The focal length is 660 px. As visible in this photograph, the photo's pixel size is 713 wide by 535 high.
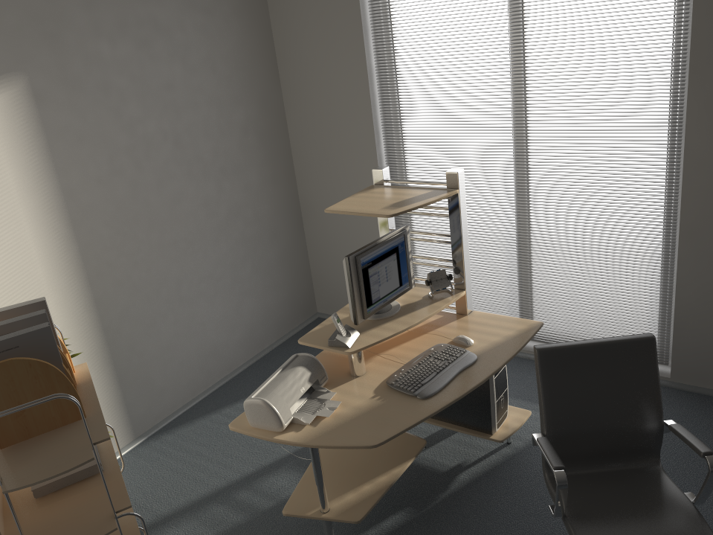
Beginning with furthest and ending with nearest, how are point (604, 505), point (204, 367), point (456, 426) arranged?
point (204, 367)
point (456, 426)
point (604, 505)

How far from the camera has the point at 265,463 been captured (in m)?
3.91

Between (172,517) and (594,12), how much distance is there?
366cm

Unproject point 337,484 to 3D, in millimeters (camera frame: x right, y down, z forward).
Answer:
(-91, 1061, 3233)

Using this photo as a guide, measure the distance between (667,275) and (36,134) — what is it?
3670mm

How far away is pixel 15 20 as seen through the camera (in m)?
3.33

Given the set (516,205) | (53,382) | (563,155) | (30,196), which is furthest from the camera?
(516,205)

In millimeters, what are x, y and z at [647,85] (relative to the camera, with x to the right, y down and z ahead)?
(1600, -996, 3626)

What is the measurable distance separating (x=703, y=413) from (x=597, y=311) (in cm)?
85

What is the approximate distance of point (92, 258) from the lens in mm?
3850

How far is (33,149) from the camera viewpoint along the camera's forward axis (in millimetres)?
3489

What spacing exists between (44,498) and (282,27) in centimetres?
370

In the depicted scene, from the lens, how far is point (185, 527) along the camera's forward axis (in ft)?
11.4

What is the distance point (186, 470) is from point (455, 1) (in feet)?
10.9

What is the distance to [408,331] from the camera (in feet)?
12.0

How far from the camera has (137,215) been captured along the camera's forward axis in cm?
407

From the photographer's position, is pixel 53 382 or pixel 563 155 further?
pixel 563 155

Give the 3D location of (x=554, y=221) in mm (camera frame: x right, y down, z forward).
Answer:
(1265, -295, 4223)

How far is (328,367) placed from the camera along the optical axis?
11.1ft

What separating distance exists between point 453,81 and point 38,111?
8.08 ft

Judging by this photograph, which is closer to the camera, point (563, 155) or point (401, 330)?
point (401, 330)

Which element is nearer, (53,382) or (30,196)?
(53,382)

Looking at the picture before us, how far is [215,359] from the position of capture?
4.76m
